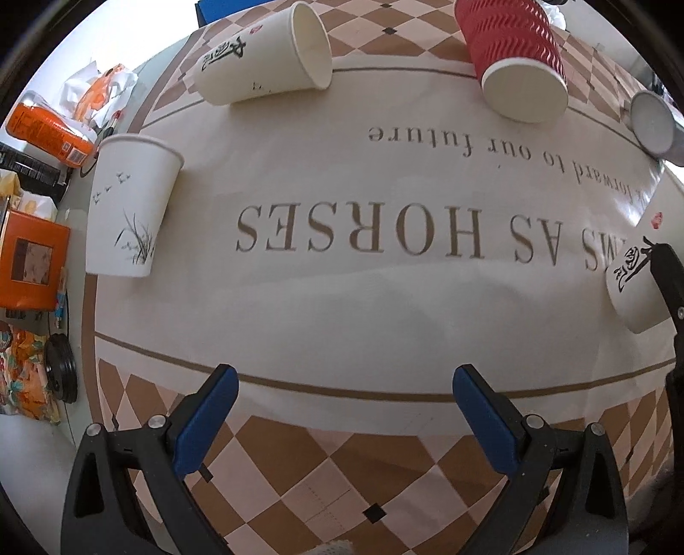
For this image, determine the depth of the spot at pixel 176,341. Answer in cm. 14.7
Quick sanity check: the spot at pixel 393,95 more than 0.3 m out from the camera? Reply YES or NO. NO
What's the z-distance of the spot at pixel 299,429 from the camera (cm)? 13.0
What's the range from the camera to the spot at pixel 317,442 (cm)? 12.8
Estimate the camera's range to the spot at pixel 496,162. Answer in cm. 12.9
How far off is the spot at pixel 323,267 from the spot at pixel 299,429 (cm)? 9.1
